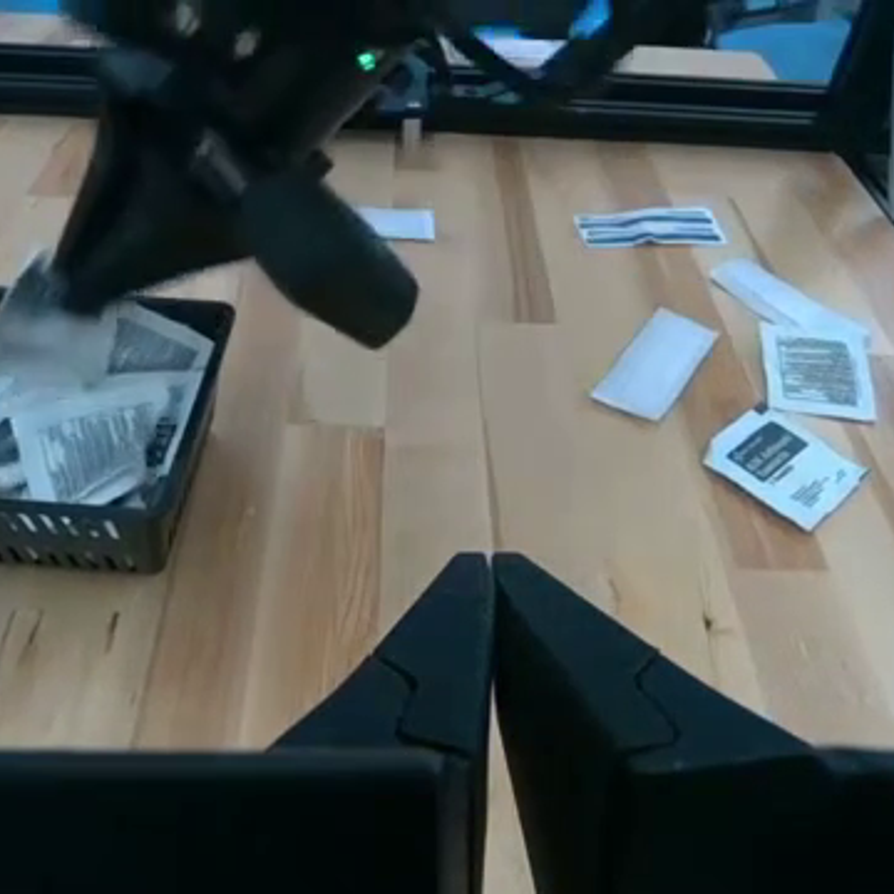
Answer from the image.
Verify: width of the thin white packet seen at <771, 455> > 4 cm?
yes

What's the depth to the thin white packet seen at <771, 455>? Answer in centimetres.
35.5 cm

